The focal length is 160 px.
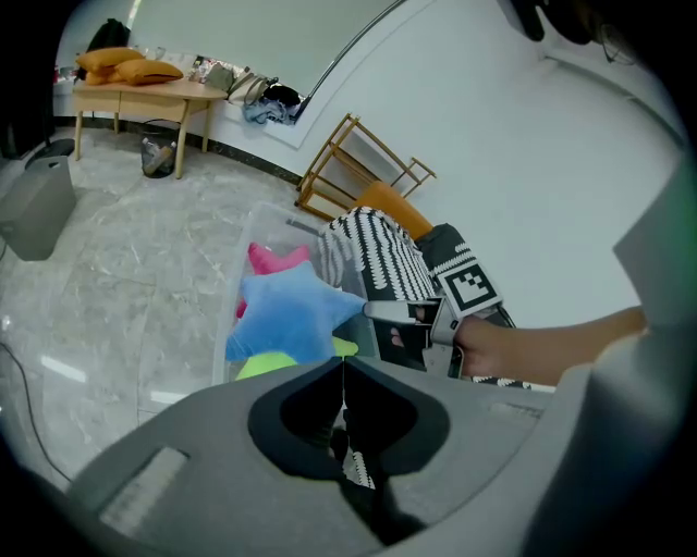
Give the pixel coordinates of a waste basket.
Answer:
(159, 151)

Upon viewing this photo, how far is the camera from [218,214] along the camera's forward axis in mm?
690

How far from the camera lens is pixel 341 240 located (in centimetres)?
74.2

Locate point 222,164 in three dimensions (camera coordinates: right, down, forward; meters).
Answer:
(-0.856, -0.785, 0.866)

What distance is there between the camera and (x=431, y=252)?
101.7cm

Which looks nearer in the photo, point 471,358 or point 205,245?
point 471,358

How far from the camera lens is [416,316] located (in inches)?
8.05

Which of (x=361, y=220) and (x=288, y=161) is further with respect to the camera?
(x=288, y=161)

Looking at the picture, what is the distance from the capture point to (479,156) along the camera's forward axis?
2.911 ft

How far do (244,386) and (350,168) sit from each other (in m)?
1.124

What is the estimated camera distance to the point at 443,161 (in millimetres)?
1122

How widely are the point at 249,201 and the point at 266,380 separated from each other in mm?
1088

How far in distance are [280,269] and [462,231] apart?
3.790ft

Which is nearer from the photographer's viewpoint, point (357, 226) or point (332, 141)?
point (357, 226)

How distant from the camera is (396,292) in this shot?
583mm

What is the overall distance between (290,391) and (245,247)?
43.9 cm

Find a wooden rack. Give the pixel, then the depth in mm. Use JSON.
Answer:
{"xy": [365, 163], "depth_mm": 1198}

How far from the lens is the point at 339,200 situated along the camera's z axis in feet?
4.605

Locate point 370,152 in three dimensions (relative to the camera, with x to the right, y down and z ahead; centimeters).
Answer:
(20.7, -99.1, 113.0)

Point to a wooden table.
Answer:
[143,96]
